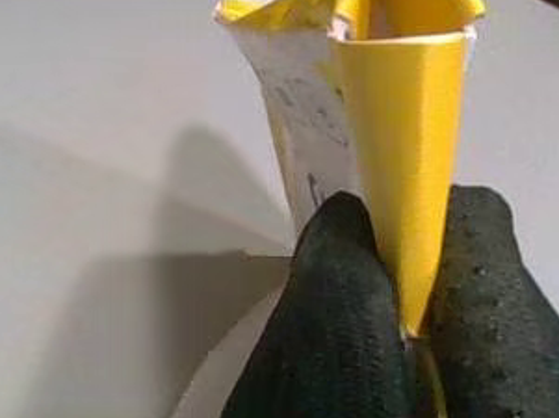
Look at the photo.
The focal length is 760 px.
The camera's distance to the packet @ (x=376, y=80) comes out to 2.6 inches.
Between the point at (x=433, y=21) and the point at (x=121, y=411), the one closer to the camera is the point at (x=433, y=21).
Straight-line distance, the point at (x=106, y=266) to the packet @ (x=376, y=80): 7.3 inches.
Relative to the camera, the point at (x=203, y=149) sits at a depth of 12.4 inches.
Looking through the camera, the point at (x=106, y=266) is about 9.4 inches away.
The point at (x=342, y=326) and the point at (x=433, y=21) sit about 1.3 inches from each other.
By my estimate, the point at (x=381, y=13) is 3.3 inches from the camera.
